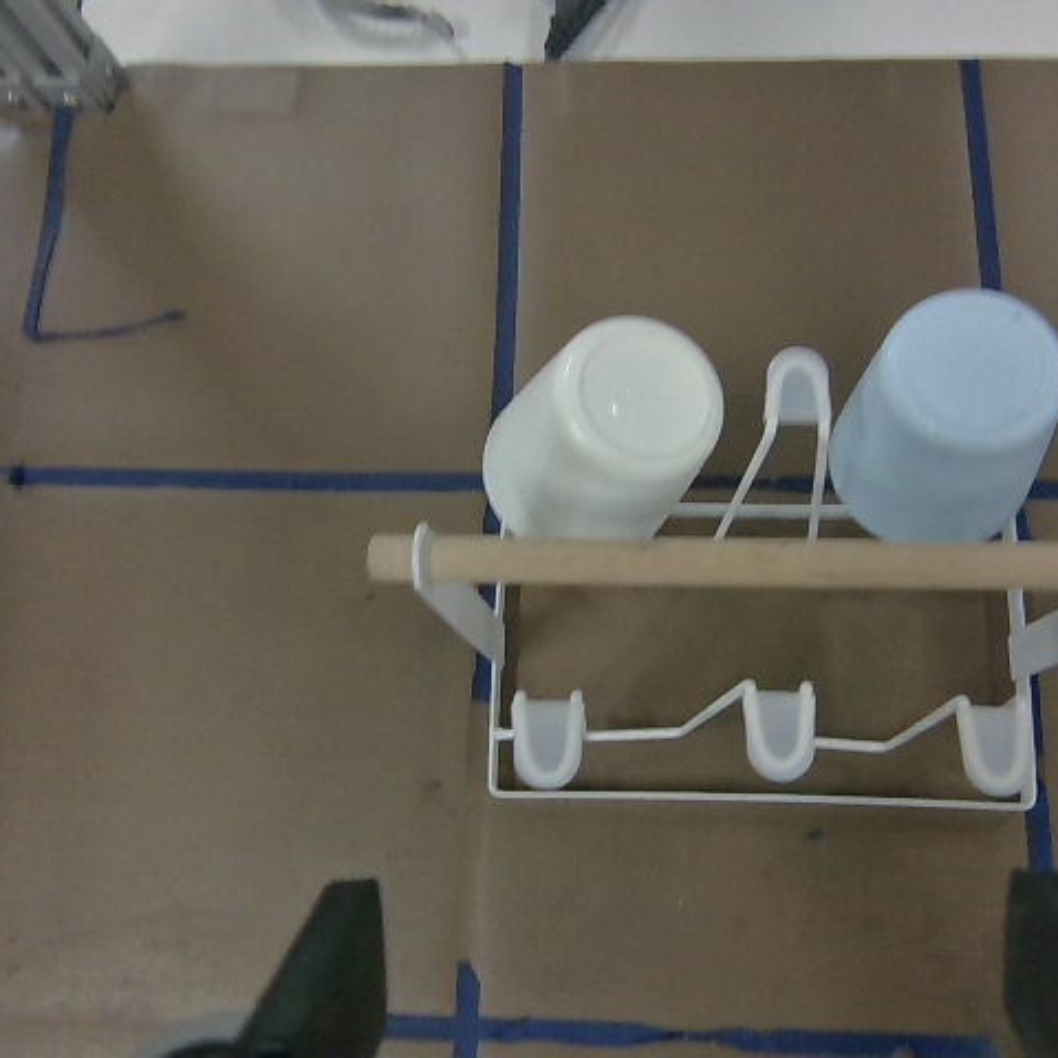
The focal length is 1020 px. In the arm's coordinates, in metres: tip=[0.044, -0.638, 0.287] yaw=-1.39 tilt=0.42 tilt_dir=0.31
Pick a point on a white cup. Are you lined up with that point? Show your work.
White cup: at (602, 430)
Going straight down, the gripper lands at: (686, 883)
Offset right in the image ≈ -0.020 m
Offset up in the image ≈ 0.133 m
Image right, in the arm's axes = (cos(yaw), sin(yaw)) = (cos(-1.39), sin(-1.39)) = (0.180, -0.984)
Image up, in the arm's axes = (-sin(yaw), cos(yaw)) = (0.984, 0.180)
Move = offset right × image right + offset up × image up = -0.020 × (0.180, -0.984) + 0.133 × (0.984, 0.180) = (0.127, 0.044) m
Goal = tip + move = (0.044, -0.638) + (0.127, 0.044) = (0.171, -0.594) m
Length of the move = √(0.127² + 0.044²) = 0.134 m
Lined up (within 0.02 m)? 0.134 ≥ 0.02, so no
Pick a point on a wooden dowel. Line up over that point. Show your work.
Wooden dowel: at (785, 563)
Going straight down, the gripper lands at: (686, 883)
Offset right in the image ≈ 0.030 m
Offset up in the image ≈ 0.086 m
Image right, in the arm's axes = (cos(yaw), sin(yaw)) = (cos(-1.39), sin(-1.39)) = (0.180, -0.984)
Image up, in the arm's axes = (-sin(yaw), cos(yaw)) = (0.984, 0.180)
Move = offset right × image right + offset up × image up = 0.030 × (0.180, -0.984) + 0.086 × (0.984, 0.180) = (0.090, -0.014) m
Goal = tip + move = (0.044, -0.638) + (0.090, -0.014) = (0.134, -0.652) m
Length of the move = √(0.090² + (-0.014)²) = 0.091 m
Lined up before moving (within 0.02 m)? 0.091 ≥ 0.02, so no
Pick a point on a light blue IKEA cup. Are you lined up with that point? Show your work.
Light blue IKEA cup: at (944, 417)
Going straight down, the gripper lands at: (686, 883)
Offset right in the image ≈ 0.089 m
Offset up in the image ≈ 0.144 m
Image right, in the arm's axes = (cos(yaw), sin(yaw)) = (cos(-1.39), sin(-1.39)) = (0.180, -0.984)
Image up, in the arm's axes = (-sin(yaw), cos(yaw)) = (0.984, 0.180)
Move = offset right × image right + offset up × image up = 0.089 × (0.180, -0.984) + 0.144 × (0.984, 0.180) = (0.158, -0.062) m
Goal = tip + move = (0.044, -0.638) + (0.158, -0.062) = (0.202, -0.700) m
Length of the move = √(0.158² + (-0.062)²) = 0.170 m
Lined up (within 0.02 m)? 0.170 ≥ 0.02, so no
